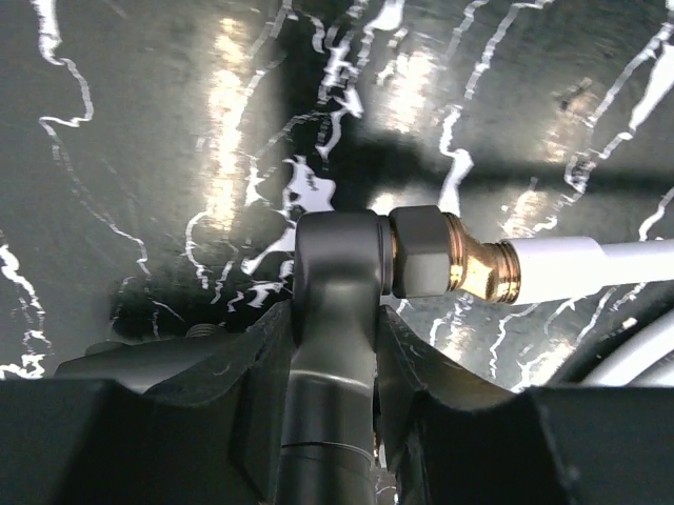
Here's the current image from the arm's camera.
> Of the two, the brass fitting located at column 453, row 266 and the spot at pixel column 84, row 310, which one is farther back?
the spot at pixel column 84, row 310
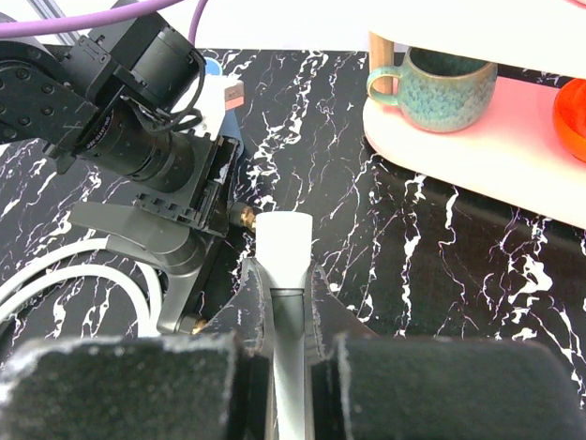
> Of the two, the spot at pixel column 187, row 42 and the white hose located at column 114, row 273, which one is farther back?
the white hose located at column 114, row 273
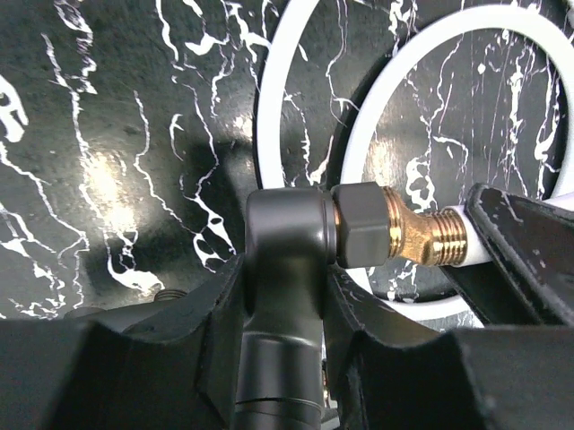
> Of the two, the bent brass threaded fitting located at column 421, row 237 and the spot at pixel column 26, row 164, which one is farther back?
the spot at pixel column 26, row 164
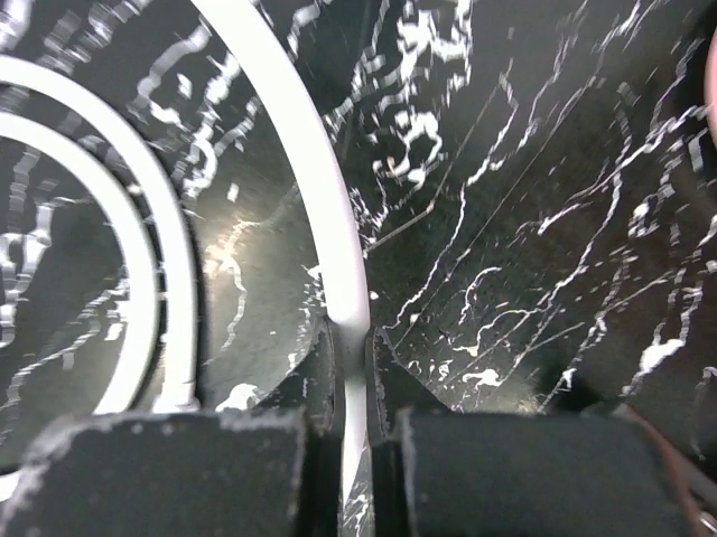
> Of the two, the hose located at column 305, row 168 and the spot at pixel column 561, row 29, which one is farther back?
the spot at pixel column 561, row 29
